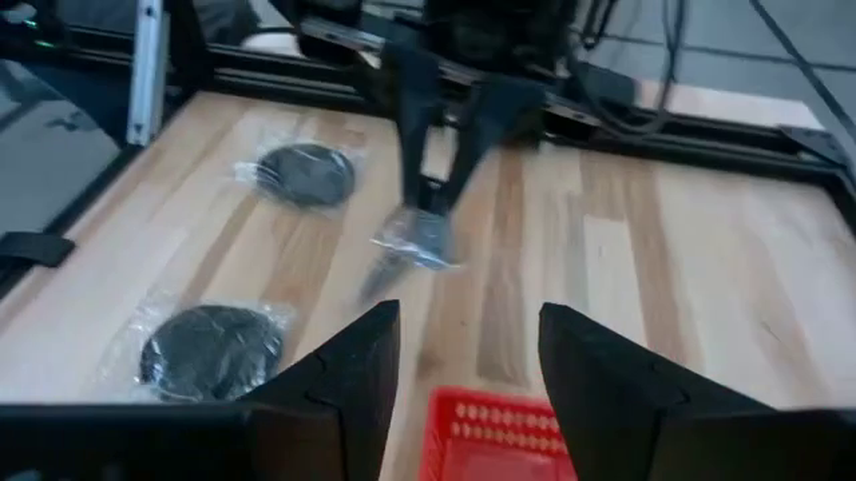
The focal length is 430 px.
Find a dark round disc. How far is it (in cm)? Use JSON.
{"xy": [211, 352], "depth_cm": 30.5}
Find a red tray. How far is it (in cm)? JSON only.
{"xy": [495, 441], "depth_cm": 27.5}
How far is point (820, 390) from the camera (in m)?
0.32
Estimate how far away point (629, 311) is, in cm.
35.5
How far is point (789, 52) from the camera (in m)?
2.63
